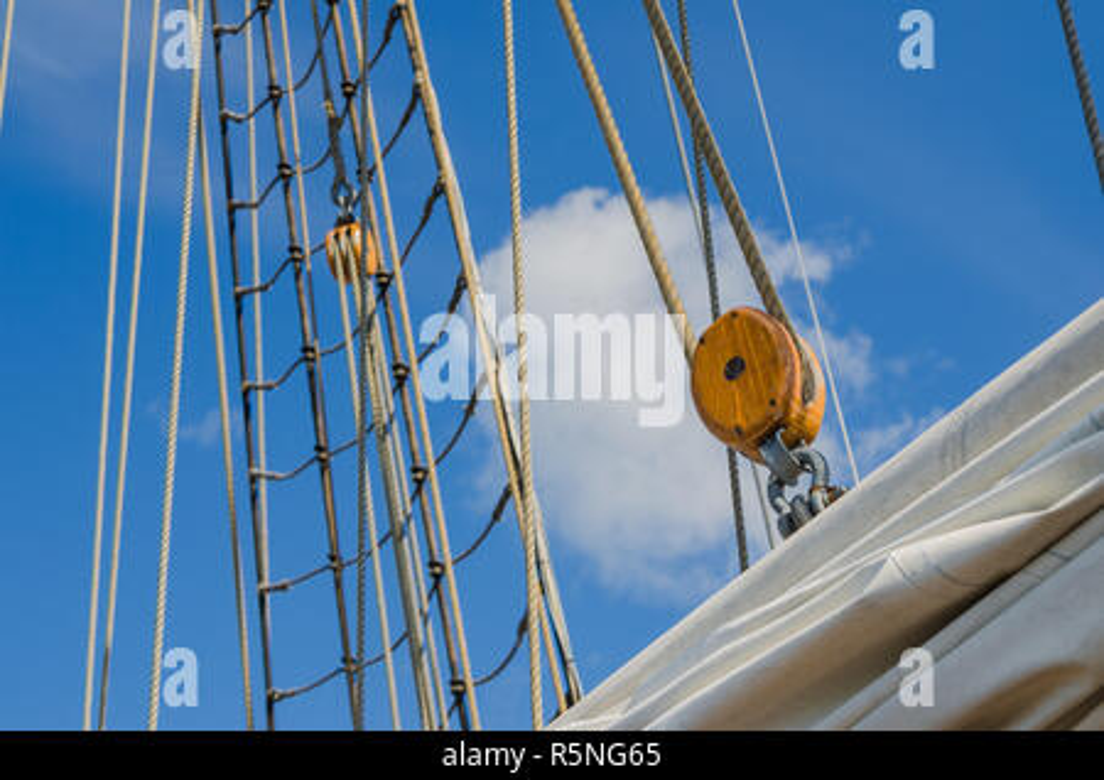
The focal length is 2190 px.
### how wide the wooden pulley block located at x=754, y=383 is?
about 0.17 m

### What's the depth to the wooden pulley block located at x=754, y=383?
about 2.98 m

